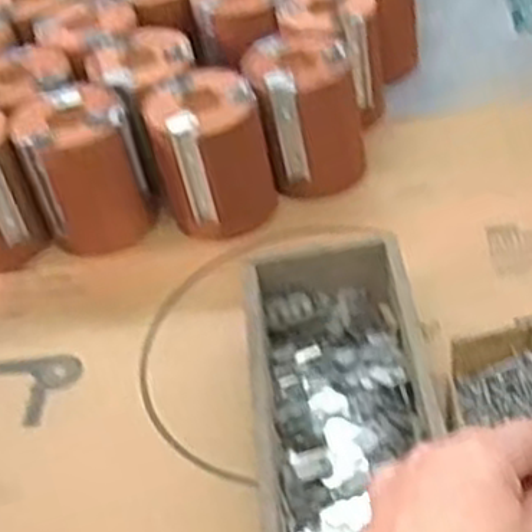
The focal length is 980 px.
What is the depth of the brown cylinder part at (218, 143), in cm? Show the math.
Edge pixels: (190, 69), (232, 239)
Real span: about 12.8 cm
Apparent span = sqrt((232 - 190)^2 + (239 - 69)^2) = 175 px
Distance from the camera = focal length * real span / apparent span = 980 * 12.8 / 175 = 71.7 cm
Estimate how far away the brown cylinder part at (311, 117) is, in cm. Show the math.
Edge pixels: (278, 34), (329, 196)
Real span: about 12.9 cm
Apparent span = sqrt((329 - 278)^2 + (196 - 34)^2) = 170 px
Distance from the camera = focal length * real span / apparent span = 980 * 12.9 / 170 = 74.4 cm
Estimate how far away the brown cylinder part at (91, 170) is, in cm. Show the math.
Edge pixels: (54, 91), (117, 253)
Real span: about 12.6 cm
Apparent span = sqrt((117 - 54)^2 + (253 - 91)^2) = 174 px
Distance from the camera = focal length * real span / apparent span = 980 * 12.6 / 174 = 71.0 cm
